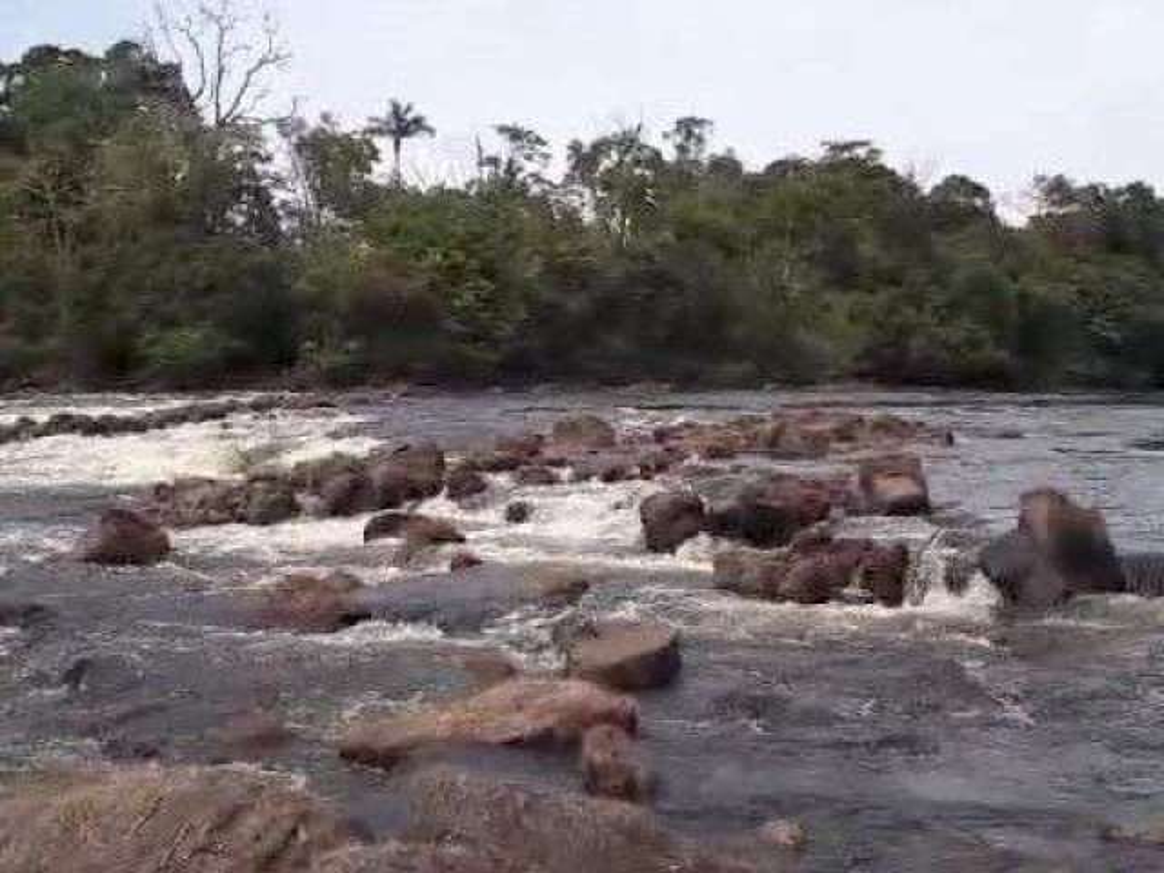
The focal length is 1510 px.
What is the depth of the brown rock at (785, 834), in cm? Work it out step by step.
Opposite edges: (759, 828), (805, 838)
Physical span: about 21.3 cm
Span in pixels = sqrt((805 - 759)^2 + (838 - 828)^2) = 47 px
Distance from the camera = focal length * physical span / span in pixels = 1510 * 21.3 / 47 = 684.3 cm
